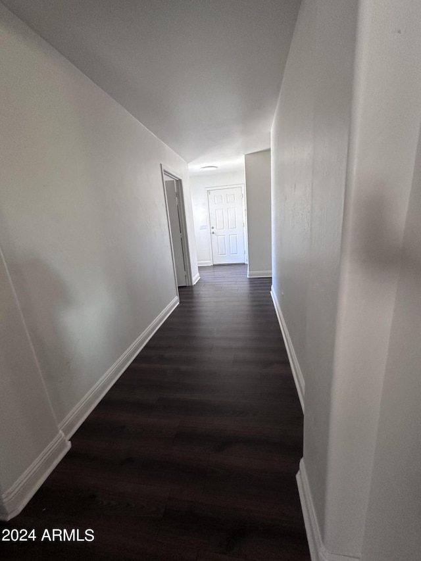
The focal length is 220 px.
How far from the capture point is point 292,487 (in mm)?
1044

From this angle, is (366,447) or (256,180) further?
(256,180)

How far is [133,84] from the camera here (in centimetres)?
184

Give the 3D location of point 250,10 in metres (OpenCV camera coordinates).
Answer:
(0.23, -1.53, 1.25)

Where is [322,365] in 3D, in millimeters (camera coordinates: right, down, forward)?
(352, 268, 694)

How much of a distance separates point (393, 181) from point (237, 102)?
241cm

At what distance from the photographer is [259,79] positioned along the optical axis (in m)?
1.91

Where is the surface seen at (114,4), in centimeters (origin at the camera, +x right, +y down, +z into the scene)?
(-51, -145, 116)

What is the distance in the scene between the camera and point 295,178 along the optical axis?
5.35ft

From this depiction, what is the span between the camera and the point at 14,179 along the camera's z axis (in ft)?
3.75

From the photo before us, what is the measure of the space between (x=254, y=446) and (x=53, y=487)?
1.06 metres

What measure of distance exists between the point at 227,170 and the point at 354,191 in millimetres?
5787

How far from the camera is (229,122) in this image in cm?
271

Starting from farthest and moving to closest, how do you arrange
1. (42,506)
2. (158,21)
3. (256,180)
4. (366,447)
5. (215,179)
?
(215,179)
(256,180)
(158,21)
(42,506)
(366,447)

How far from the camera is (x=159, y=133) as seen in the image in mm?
2873

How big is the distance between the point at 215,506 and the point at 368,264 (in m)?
1.21

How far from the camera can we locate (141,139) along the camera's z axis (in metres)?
2.54

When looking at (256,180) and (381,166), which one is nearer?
(381,166)

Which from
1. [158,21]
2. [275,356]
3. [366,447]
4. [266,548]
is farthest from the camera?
[275,356]

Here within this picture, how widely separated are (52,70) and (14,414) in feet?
6.54

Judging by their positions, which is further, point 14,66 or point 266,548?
point 14,66

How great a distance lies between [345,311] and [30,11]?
207 cm

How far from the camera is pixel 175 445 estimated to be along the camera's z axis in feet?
4.25
